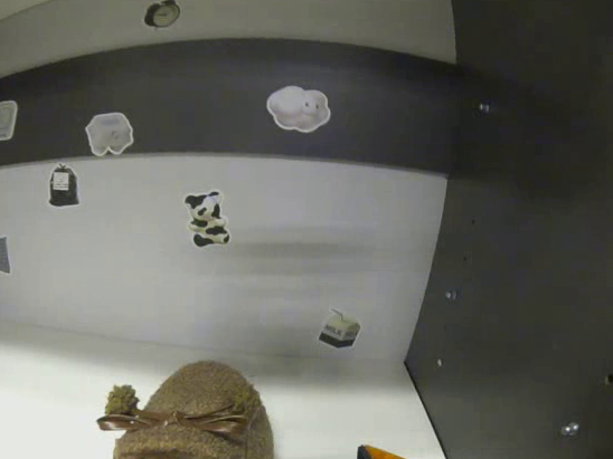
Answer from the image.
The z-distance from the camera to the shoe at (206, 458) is 11.3 cm.
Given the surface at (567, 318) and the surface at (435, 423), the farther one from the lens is the surface at (435, 423).
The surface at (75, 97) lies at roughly 26.3 cm from the camera.
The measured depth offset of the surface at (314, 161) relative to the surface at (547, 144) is 13.7 cm.
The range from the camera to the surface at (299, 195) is 29.7 cm.
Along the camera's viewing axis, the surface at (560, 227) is 14.3 cm out.
